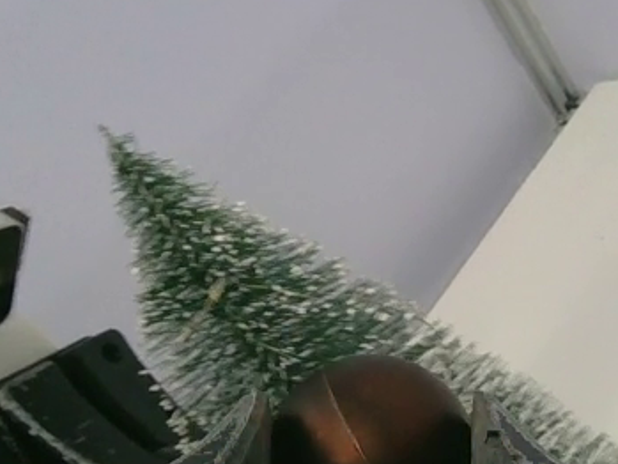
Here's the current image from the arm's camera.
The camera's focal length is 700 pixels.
**Question:** From the camera's view, which side of the tree faces away from the dark red bauble, right or left, so a sideways reach there won't hit the dark red bauble?
1: right 2: left
**Answer:** 2

**Question:** Which way would a fan aimed from the dark red bauble at the tree push the air, left or right as seen by the camera?
1: left 2: right
**Answer:** 1

**Question:** Zoomed in at the bottom of this image and scrolling up, which of the dark red bauble or the tree comes into view first?
1: the tree 2: the dark red bauble
**Answer:** 2

**Question:** Taking image rows numbered from the top, is the row of the dark red bauble minus the row of the tree negative or positive?
1: positive 2: negative
**Answer:** 1

